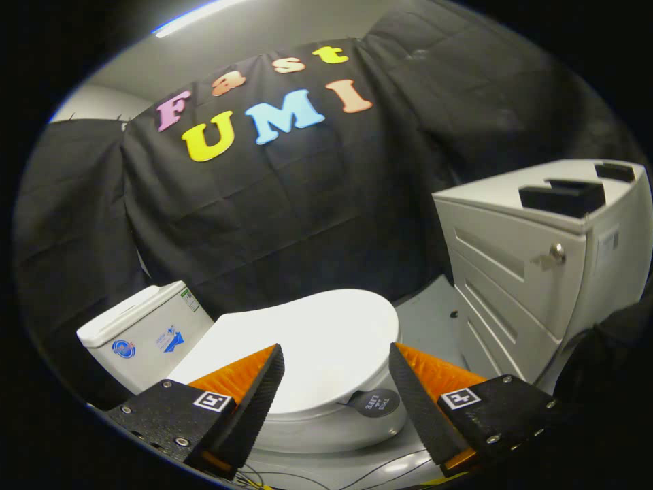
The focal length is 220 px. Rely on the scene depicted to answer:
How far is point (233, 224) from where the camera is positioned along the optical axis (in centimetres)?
99.4

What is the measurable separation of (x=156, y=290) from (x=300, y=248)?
0.67 m

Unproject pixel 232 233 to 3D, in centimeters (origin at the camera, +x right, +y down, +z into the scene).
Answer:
(-44.7, -6.4, 99.9)

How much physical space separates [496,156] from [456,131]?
226mm

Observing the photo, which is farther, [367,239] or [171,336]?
[367,239]

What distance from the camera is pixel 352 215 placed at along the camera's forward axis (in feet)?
3.40

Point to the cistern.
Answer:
[142,333]

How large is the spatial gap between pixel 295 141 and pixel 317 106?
10.69 inches

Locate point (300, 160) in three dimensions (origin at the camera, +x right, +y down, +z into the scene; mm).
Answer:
(-129, -459, 982)

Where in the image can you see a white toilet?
(319, 422)

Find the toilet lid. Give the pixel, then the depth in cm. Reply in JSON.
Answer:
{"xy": [313, 347], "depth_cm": 31.0}

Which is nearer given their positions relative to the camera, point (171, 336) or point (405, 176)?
point (171, 336)

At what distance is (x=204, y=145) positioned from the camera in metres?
0.93

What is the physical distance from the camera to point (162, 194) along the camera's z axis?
0.93 m

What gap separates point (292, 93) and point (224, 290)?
4.080 ft

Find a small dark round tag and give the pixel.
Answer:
[377,401]

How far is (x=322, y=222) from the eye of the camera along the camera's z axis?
3.377 feet

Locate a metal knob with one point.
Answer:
[556, 252]

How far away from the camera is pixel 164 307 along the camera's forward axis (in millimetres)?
391

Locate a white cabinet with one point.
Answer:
(531, 272)

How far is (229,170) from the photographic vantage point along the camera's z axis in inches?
37.85

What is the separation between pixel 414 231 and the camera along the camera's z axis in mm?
1088
